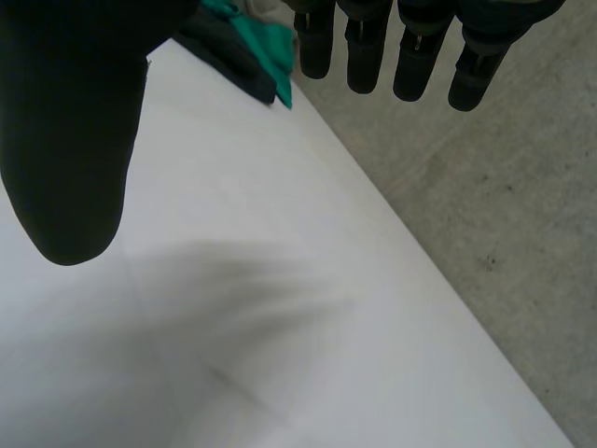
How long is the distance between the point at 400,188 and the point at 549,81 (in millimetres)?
275

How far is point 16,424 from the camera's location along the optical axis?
12.9 cm

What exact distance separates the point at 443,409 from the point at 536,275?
327 mm

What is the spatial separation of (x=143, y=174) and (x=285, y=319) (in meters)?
0.15

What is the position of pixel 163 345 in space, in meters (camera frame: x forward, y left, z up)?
(0.187, 0.067, -0.064)

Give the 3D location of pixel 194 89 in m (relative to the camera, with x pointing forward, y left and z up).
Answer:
(0.423, 0.116, 0.152)

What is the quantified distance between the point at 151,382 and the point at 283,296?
0.12m

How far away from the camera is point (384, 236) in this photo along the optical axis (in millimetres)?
538

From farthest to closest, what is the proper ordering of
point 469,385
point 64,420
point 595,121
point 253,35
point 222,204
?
point 253,35 > point 595,121 > point 469,385 > point 222,204 > point 64,420

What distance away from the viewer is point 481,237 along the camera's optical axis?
1.945 feet

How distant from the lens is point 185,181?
0.29m

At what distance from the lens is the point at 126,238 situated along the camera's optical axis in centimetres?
21.6

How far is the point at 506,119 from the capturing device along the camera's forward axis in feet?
1.91

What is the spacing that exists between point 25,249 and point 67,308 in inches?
1.40

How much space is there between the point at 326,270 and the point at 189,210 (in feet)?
0.47

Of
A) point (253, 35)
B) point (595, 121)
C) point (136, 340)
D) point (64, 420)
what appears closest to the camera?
point (64, 420)

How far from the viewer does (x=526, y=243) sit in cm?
55.4

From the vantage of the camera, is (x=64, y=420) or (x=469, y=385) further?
(x=469, y=385)

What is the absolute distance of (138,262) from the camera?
0.690 ft

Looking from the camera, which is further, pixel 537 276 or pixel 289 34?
pixel 289 34

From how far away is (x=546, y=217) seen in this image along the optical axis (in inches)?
21.31

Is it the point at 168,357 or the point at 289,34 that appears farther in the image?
the point at 289,34

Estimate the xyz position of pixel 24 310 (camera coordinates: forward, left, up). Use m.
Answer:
(0.154, 0.115, -0.038)
